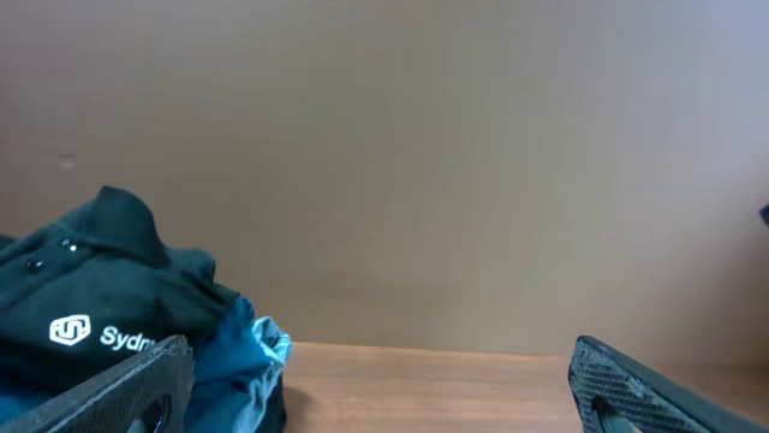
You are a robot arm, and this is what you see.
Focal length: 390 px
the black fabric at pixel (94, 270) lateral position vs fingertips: 23.6 centimetres left.
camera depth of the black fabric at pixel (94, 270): 31.4 centimetres.
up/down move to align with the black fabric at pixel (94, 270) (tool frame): 10.4 centimetres down.
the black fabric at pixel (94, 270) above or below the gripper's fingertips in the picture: Above.
